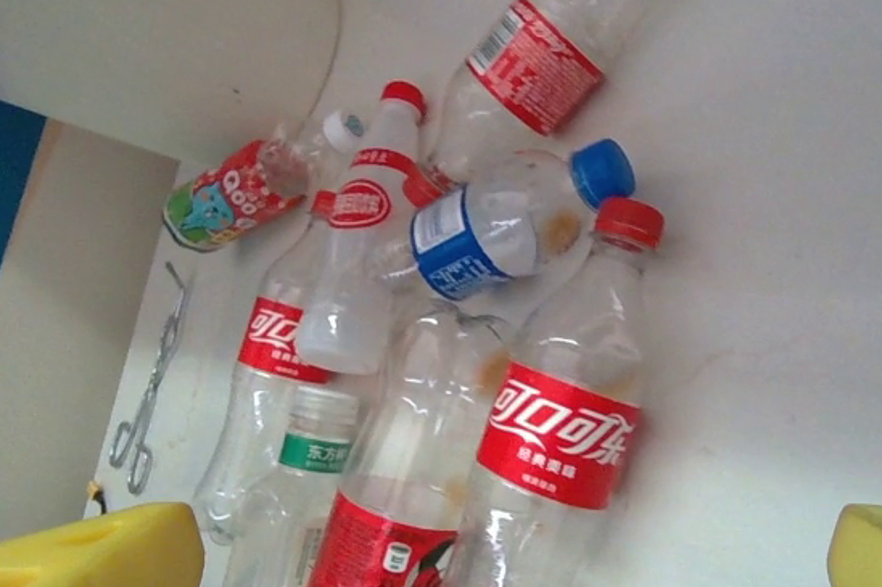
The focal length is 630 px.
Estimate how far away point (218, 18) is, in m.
0.486
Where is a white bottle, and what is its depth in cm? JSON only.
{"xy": [343, 330], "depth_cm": 37.2}
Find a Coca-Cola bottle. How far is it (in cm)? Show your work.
Pixel: (565, 410)
Opposite edges: (484, 436), (616, 481)
Size in the image = √((616 - 484)² + (481 - 436)²) = 139 px
True size ≈ 5.8 cm
Distance from the camera = focal length · true size / size in the image = 630 · 5.8 / 139 = 26.3 cm
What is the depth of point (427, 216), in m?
0.329
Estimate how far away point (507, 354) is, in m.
0.320
